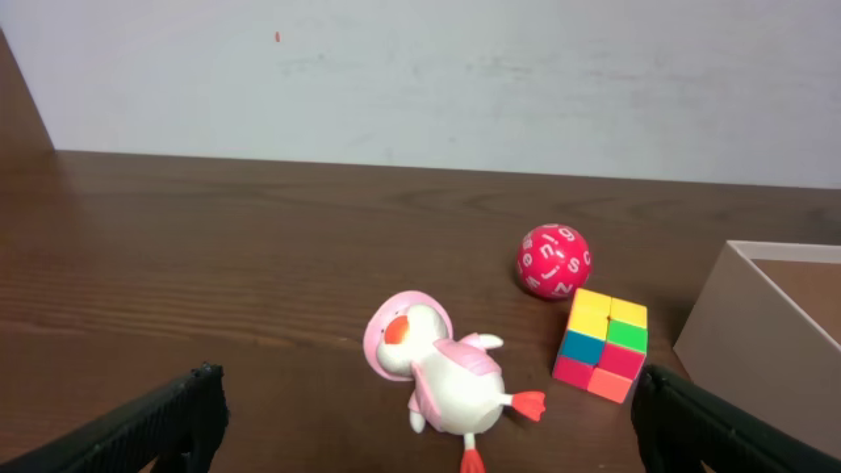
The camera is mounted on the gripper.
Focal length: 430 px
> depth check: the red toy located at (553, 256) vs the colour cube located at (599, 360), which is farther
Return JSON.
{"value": "red toy"}
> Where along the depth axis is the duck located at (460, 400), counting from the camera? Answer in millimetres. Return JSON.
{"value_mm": 241}
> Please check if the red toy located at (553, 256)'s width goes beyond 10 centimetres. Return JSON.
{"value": false}
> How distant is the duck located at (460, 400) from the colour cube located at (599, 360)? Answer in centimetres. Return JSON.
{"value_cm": 10.2}
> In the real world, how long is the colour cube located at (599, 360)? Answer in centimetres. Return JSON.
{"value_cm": 6.7}
